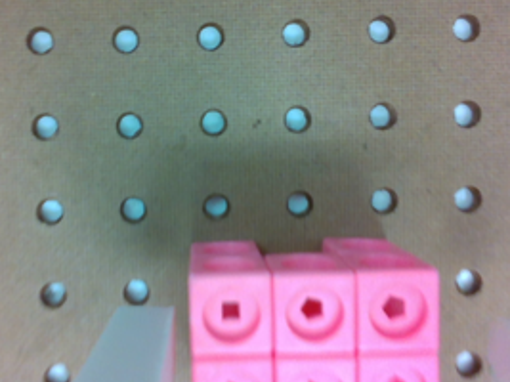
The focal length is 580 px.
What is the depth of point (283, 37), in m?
0.176
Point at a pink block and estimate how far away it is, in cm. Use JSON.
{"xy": [314, 321], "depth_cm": 14.0}
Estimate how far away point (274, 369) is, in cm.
14.0
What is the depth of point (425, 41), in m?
0.175
